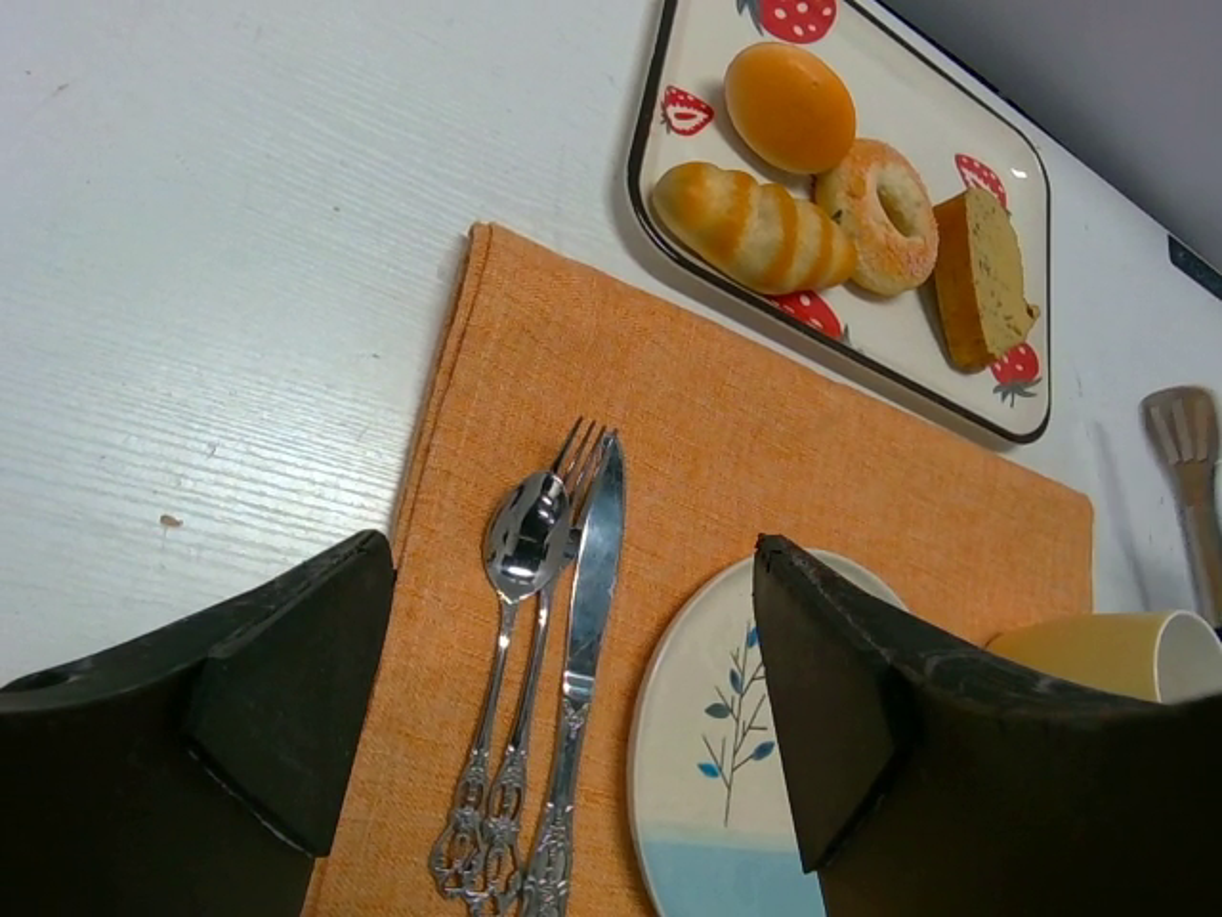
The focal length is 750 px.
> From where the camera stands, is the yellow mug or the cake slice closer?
The yellow mug.
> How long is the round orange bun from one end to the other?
8.2 centimetres.
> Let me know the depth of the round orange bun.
41.2 centimetres.
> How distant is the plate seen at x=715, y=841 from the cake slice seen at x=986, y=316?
35.9 centimetres.
